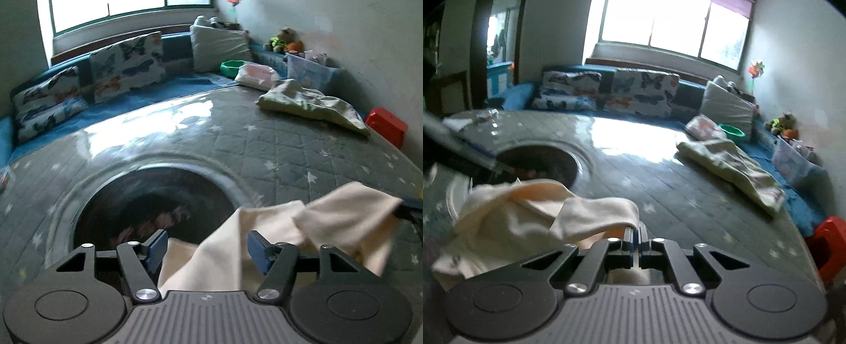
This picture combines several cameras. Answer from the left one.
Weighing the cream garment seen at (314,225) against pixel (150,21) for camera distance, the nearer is the cream garment seen at (314,225).
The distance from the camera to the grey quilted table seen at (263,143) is 37.4 centimetres.
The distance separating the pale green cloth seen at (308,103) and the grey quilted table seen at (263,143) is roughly 18.9 centimetres.
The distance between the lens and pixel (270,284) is 6.4 centimetres.
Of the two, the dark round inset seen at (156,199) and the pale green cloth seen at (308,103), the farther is the pale green cloth.
